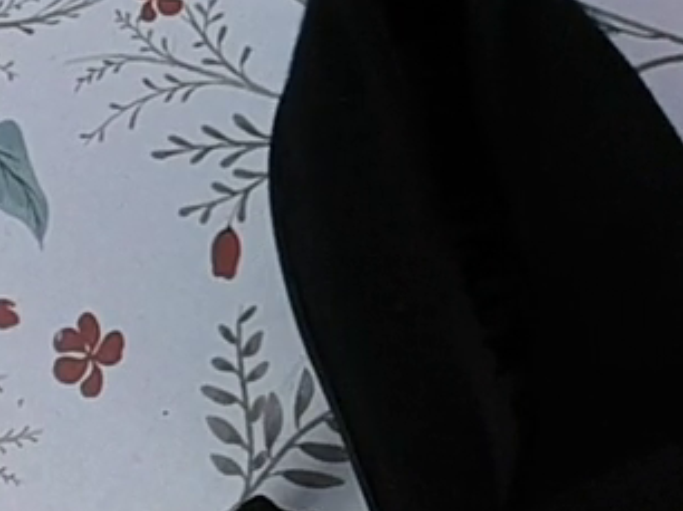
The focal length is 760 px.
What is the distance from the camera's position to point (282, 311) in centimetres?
14.4

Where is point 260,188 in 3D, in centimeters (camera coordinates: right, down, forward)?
(-1.6, -1.3, 14.9)

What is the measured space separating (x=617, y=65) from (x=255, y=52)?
0.07 meters

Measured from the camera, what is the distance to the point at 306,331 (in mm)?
140

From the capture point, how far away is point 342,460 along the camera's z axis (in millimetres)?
136

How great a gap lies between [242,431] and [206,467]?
1.0 centimetres

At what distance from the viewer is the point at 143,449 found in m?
0.14

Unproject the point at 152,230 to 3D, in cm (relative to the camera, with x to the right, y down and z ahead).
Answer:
(-3.8, -0.4, 15.2)

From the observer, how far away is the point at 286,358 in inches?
5.58

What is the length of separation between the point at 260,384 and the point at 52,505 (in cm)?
5.3

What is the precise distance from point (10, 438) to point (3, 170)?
0.06m

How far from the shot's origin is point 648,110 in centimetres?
13.4

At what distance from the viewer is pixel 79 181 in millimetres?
158

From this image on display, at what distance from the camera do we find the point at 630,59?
139mm

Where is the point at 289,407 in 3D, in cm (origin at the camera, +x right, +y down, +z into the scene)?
(-1.0, 2.8, 14.0)

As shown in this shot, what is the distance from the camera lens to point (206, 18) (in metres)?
0.16
